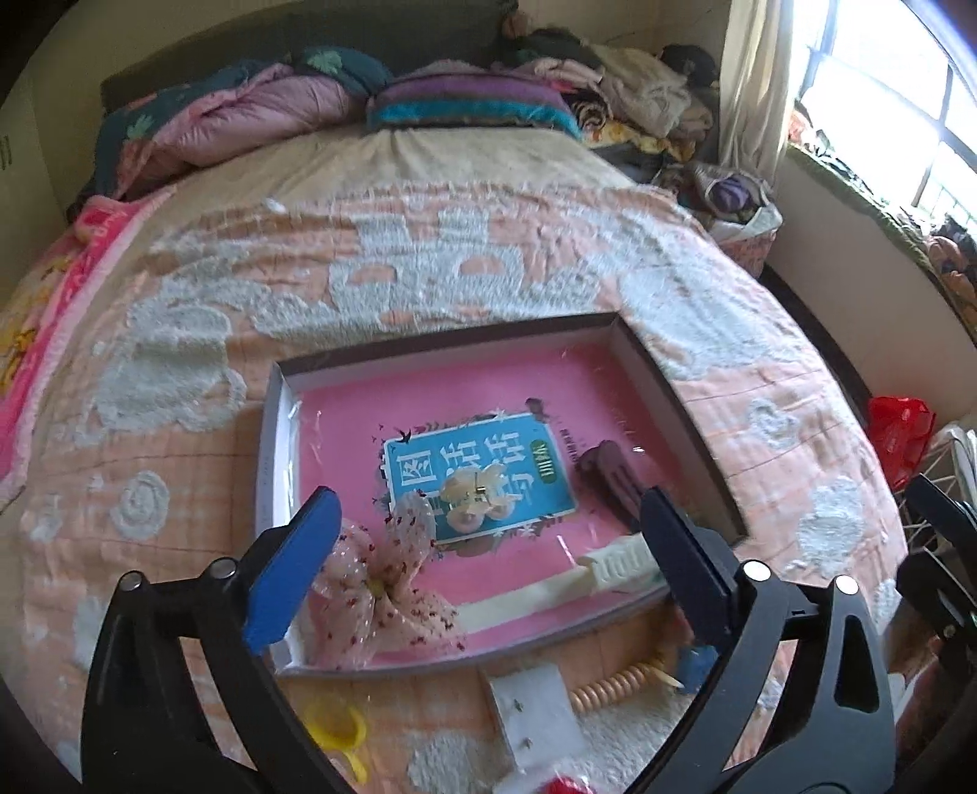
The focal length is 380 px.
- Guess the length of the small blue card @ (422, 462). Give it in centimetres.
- My estimate is 12.2 cm.
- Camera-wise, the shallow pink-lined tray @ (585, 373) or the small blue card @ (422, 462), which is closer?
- That would be the small blue card.
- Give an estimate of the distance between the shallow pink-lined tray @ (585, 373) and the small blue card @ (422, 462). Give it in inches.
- My estimate is 6.3 in.
